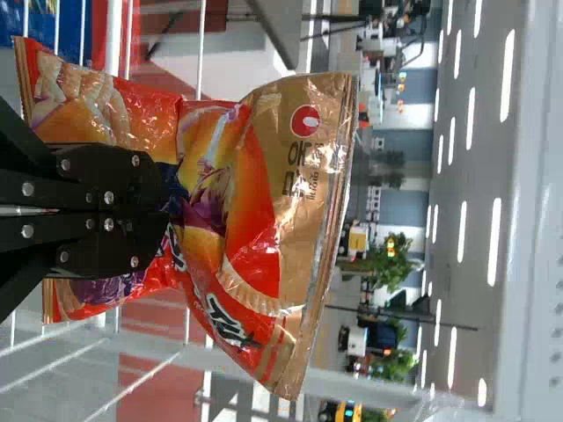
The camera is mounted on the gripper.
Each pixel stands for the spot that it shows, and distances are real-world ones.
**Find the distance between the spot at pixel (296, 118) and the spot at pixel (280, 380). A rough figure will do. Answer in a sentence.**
It's about 4 inches.

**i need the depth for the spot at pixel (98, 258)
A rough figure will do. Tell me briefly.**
5 inches or so.

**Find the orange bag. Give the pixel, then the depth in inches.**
(264, 221), 5 inches

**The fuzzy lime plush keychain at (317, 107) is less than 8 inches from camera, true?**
I can't spot any fuzzy lime plush keychain.

